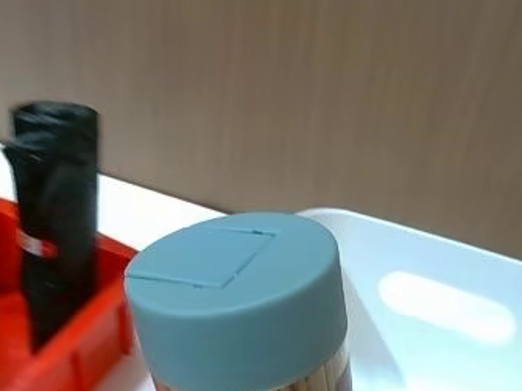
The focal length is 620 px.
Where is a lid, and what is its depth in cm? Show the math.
Position in the image: (234, 295)
Opposite edges: (136, 323), (341, 286)
Apparent size = √((341 − 136)² + (323 − 286)²) = 208 px
Actual size ≈ 4.2 cm
Depth = focal length × actual size / apparent size = 620 × 4.2 / 208 = 12.5 cm
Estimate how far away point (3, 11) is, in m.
0.534
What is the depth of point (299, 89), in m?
0.463
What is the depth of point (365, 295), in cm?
37.8
